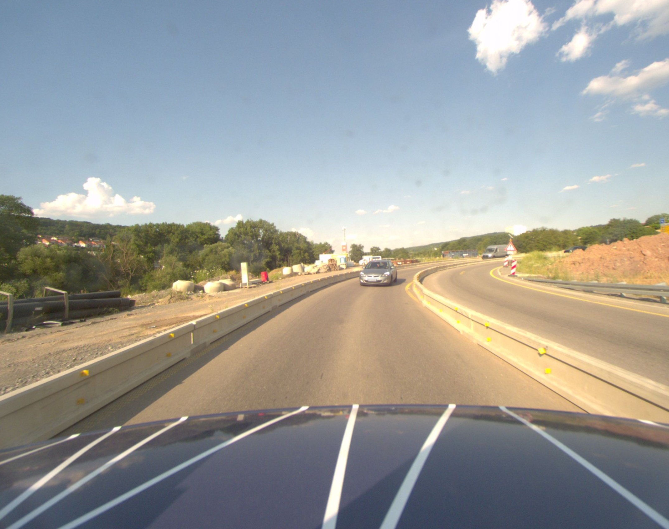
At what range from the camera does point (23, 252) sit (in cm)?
7651

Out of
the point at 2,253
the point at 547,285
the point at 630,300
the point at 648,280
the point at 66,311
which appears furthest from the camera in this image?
the point at 2,253

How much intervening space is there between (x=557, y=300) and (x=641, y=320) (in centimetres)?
343

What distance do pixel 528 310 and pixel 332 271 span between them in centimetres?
2805

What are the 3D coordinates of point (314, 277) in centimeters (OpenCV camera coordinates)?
(-187, 128, 2934)

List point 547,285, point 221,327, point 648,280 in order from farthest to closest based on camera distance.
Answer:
1. point 648,280
2. point 547,285
3. point 221,327

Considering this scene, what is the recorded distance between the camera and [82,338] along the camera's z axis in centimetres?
930

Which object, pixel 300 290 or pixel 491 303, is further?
pixel 300 290

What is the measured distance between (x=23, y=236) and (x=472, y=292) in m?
109

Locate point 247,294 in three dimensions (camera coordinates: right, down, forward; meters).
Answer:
(-5.46, 1.92, 18.73)

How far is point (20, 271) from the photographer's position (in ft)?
252

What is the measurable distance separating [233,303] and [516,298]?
43.6ft

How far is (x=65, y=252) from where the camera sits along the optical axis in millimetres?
82331

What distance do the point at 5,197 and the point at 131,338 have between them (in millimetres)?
107499

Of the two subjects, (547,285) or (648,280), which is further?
(648,280)

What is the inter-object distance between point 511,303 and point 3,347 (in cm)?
1563

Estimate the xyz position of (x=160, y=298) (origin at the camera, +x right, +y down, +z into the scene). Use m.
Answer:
(-10.09, 1.98, 17.61)

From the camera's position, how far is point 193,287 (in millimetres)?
20204

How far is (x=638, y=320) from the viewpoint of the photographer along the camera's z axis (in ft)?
21.8

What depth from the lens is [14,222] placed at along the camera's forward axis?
266 feet

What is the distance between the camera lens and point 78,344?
27.6ft

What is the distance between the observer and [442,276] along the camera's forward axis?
22.3 meters

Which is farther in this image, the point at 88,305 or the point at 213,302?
the point at 213,302
